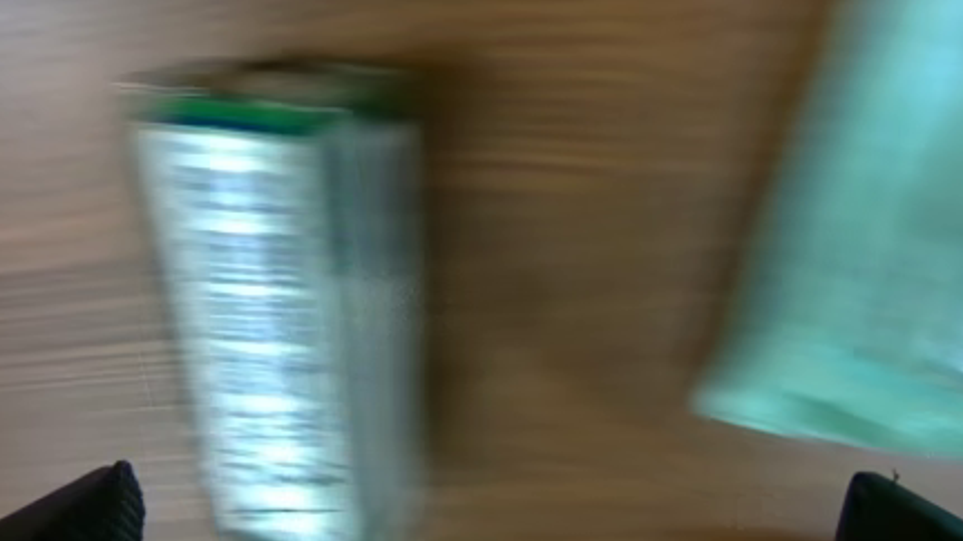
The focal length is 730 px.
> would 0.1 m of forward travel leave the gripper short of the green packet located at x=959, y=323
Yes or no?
no
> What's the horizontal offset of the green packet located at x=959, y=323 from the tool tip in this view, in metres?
0.100 right
